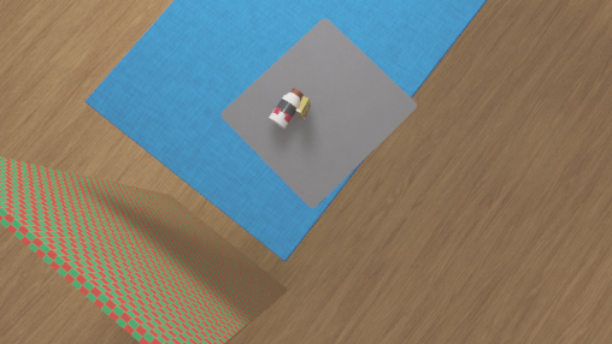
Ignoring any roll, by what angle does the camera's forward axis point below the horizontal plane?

81°

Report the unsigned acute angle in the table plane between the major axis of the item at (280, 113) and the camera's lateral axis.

56°

